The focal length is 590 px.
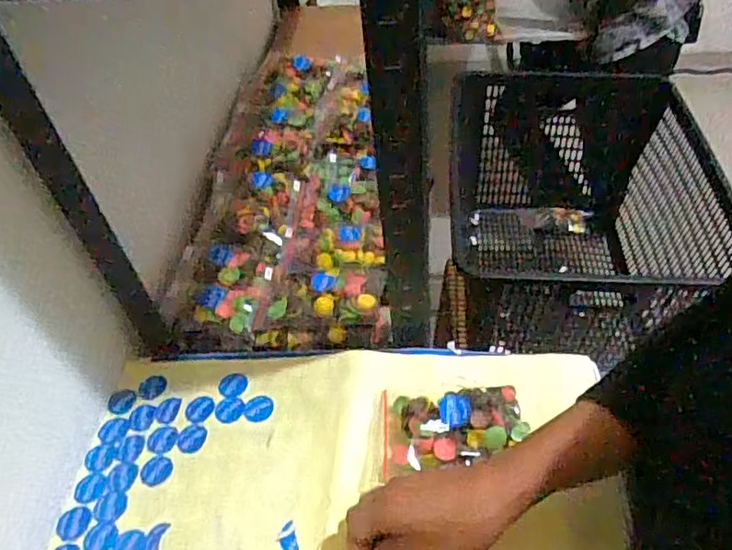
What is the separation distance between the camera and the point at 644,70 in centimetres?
124.5

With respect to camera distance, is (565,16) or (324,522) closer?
(324,522)

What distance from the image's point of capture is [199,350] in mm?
620

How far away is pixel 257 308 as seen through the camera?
62.8 centimetres

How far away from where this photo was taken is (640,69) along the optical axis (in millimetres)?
1244

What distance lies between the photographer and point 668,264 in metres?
1.12

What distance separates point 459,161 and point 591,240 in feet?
1.07

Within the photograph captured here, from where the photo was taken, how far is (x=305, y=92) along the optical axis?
91.9cm

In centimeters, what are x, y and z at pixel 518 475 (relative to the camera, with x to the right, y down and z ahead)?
(10.5, 13.9, 40.1)

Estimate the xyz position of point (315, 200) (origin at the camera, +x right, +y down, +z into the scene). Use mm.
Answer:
(-63, -93, 744)

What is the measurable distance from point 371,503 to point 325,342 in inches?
9.26

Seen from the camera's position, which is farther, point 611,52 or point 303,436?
point 611,52

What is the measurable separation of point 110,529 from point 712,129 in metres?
2.44

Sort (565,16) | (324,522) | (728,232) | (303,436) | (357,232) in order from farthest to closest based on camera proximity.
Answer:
1. (565,16)
2. (728,232)
3. (357,232)
4. (303,436)
5. (324,522)

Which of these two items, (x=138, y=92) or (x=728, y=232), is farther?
(x=728, y=232)

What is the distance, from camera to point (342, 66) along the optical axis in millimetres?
949

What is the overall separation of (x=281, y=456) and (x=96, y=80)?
58.5 centimetres

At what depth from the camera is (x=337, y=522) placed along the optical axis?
482 millimetres

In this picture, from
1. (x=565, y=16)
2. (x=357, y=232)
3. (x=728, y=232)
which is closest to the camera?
(x=357, y=232)

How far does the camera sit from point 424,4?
1.14 metres

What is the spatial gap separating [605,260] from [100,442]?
97.3 centimetres

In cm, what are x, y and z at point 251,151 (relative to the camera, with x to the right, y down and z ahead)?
(-15.8, -17.1, 82.0)

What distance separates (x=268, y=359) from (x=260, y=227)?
0.18 meters
